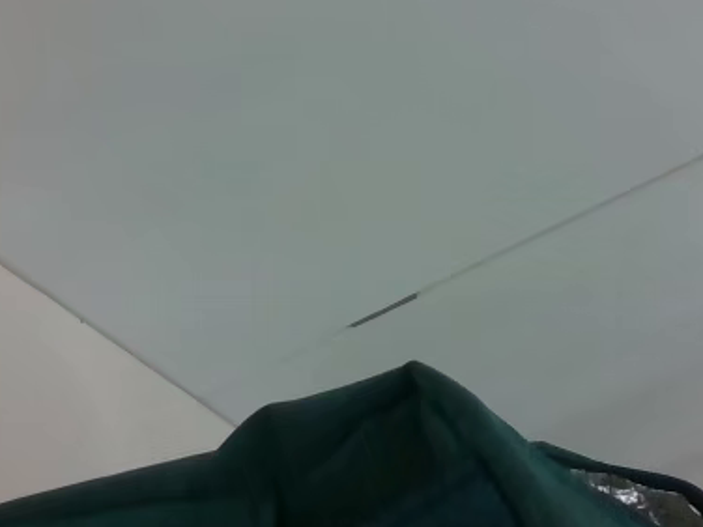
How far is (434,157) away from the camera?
555 millimetres

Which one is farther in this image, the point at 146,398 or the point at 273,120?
the point at 146,398

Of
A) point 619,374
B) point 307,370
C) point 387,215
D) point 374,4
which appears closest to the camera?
point 374,4

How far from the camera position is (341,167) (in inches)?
20.98

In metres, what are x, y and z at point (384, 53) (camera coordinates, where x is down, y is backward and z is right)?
(-0.088, -0.474, 0.014)

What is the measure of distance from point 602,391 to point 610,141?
0.384m

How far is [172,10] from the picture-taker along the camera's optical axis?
410 mm

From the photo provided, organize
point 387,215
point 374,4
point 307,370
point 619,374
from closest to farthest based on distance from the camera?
point 374,4
point 387,215
point 307,370
point 619,374

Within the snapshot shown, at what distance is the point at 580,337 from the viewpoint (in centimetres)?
82.0

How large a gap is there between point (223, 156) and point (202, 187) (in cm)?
2.1

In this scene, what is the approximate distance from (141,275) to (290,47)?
0.155m

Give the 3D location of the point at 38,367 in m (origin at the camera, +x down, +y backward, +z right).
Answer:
(0.045, -0.494, -0.135)

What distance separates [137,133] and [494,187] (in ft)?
0.701

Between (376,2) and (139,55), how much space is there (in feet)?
0.312

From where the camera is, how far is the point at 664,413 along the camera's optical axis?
105.9cm

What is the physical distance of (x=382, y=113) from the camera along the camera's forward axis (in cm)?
50.9

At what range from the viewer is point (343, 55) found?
0.465m

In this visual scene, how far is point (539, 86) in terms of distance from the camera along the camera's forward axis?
1.759ft

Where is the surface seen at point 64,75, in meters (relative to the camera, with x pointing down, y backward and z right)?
(-0.069, -0.418, -0.105)

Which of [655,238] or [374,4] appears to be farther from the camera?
[655,238]

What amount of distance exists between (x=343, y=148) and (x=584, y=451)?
63.6 cm

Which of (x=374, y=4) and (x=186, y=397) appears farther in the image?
(x=186, y=397)

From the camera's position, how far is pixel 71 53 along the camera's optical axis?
40.9cm
